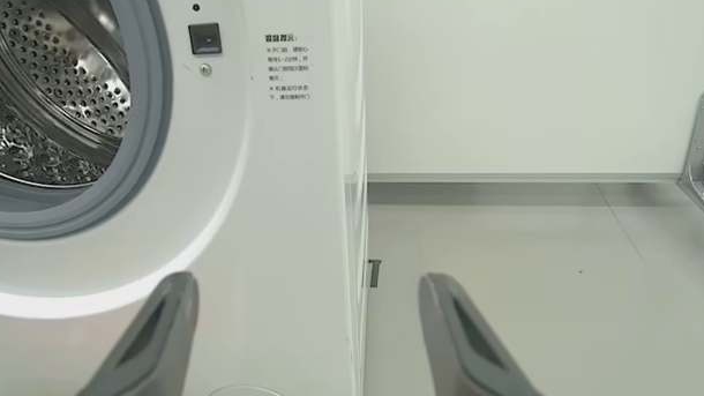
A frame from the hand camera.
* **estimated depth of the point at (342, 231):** 438 mm
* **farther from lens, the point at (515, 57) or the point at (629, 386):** the point at (515, 57)
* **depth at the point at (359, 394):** 549 mm
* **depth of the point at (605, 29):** 946 mm
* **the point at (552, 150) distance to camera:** 1032 mm
